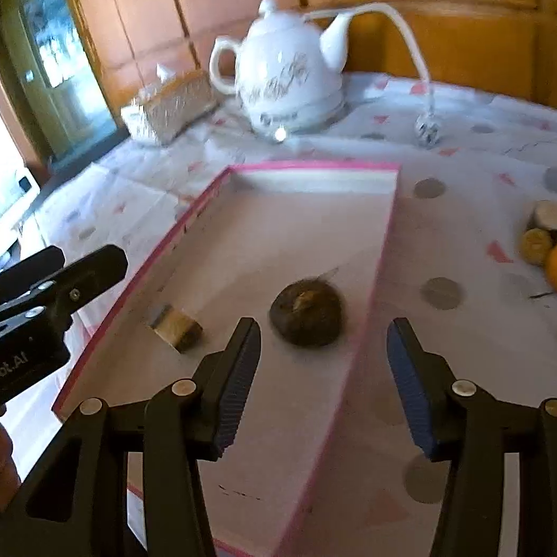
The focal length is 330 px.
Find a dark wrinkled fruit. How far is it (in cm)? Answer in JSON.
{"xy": [307, 316], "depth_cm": 18.9}
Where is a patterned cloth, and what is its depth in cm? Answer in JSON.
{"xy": [455, 273], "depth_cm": 22.1}
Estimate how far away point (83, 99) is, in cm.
283.1
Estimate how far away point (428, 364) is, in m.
0.085
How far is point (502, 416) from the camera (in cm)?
6.5
